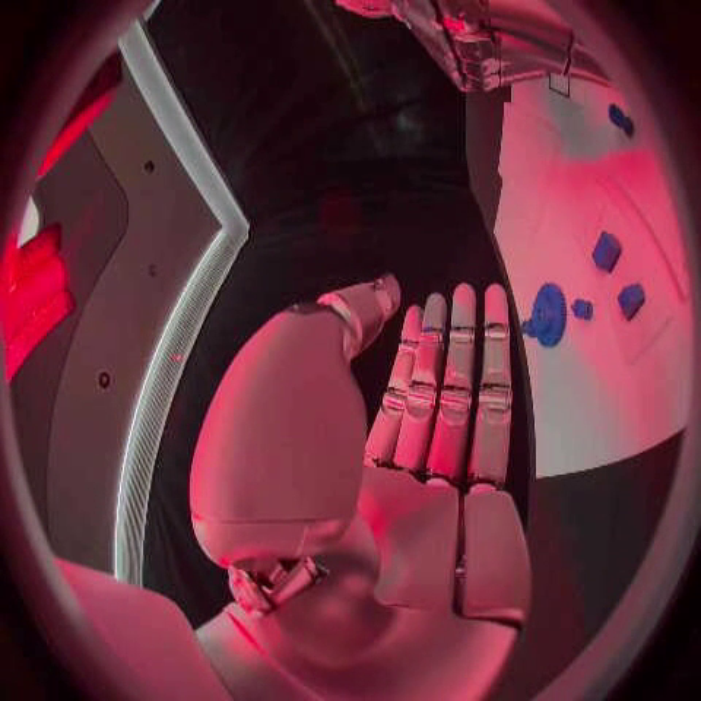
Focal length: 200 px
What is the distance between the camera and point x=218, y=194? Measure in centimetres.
About 145.2 cm.

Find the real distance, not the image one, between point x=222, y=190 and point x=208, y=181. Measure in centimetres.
About 17.4 cm.

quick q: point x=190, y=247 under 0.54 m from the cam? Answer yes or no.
No.

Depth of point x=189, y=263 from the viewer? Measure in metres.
About 1.240 m.

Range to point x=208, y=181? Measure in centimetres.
About 133.6 cm.

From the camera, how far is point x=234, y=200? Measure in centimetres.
About 157.3 cm.

